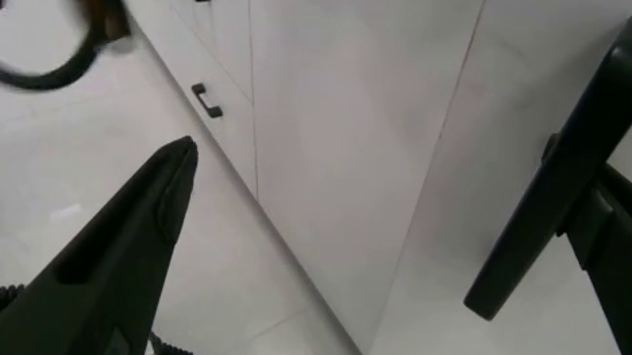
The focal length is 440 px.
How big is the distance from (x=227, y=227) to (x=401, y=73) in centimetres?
62.7

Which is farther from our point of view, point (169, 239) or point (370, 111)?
point (370, 111)

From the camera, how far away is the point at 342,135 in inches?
17.05

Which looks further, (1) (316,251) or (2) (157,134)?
(2) (157,134)

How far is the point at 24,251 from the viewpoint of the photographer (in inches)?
33.49

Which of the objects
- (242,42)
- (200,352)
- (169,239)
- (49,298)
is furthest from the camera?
(200,352)

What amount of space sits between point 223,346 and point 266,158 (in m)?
0.318

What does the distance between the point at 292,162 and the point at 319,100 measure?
0.140 m

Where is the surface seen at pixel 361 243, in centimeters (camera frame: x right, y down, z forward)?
(4.9, 7.1, 47.6)

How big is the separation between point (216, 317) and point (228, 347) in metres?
0.057

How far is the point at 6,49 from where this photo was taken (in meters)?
1.240

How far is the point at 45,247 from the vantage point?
0.854m

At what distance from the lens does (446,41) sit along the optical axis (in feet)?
0.895

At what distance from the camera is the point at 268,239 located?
0.854 metres

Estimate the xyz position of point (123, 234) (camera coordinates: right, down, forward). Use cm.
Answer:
(-3.7, 1.1, 8.8)

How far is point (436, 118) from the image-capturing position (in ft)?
1.000

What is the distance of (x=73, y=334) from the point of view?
68mm

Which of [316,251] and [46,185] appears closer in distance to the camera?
[316,251]

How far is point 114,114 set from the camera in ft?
3.557

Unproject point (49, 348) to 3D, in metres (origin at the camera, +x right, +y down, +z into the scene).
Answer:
(-0.038, 0.024, 0.065)

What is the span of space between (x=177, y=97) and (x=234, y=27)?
55.4 centimetres

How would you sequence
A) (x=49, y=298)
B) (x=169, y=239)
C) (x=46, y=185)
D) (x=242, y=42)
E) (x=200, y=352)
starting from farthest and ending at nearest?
(x=46, y=185) → (x=200, y=352) → (x=242, y=42) → (x=169, y=239) → (x=49, y=298)

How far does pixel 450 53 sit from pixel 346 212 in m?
0.246
